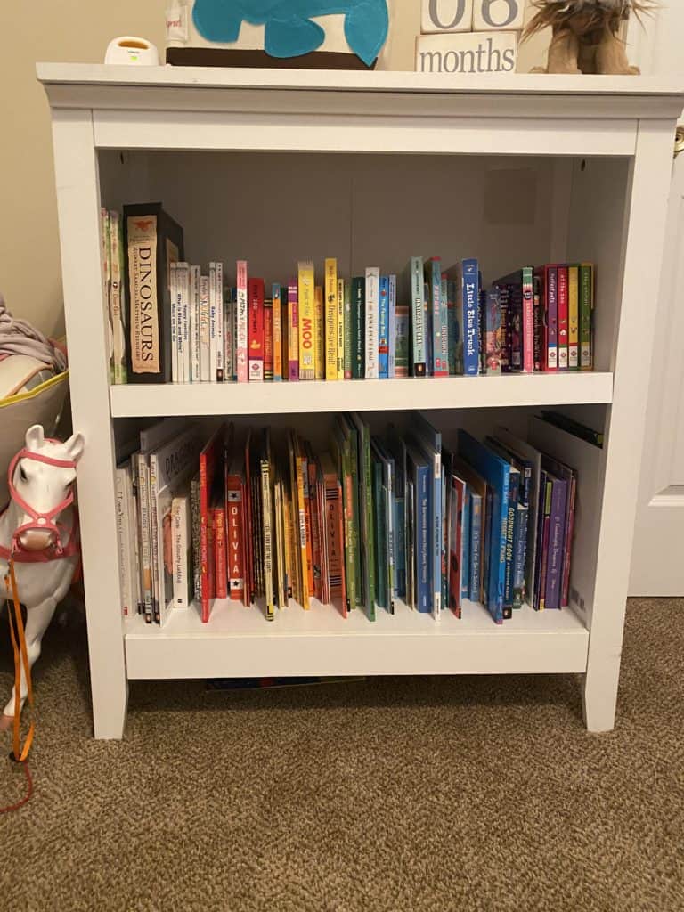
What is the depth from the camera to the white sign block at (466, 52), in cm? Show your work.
Opposite edges: (415, 54), (516, 52)
Actual span parallel to the image plane ≈ 15.2 cm
Span in pixels = √((516 - 415)² + (54 - 52)²) = 101 px
Focal length ≈ 600 px
Distance from the camera = focal length × actual span / span in pixels = 600 × 15.2 / 101 = 90.3 cm
